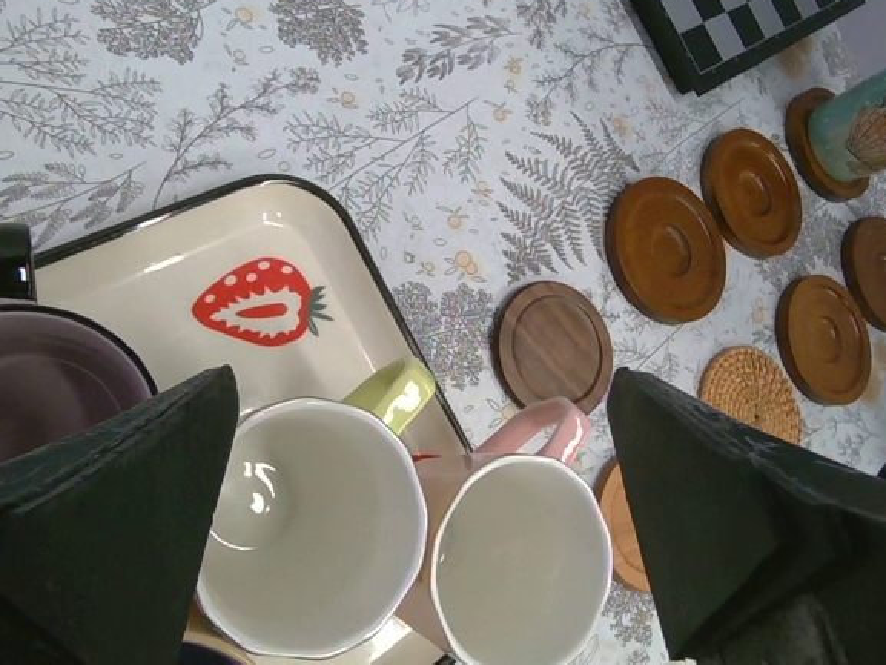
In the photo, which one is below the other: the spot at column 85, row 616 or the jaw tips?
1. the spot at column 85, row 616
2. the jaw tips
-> 1
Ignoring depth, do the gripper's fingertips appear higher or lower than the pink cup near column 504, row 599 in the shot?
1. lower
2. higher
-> 2
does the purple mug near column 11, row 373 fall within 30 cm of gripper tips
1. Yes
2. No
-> 1
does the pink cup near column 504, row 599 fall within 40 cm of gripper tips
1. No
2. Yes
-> 2
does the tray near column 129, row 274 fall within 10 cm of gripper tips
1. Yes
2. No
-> 2
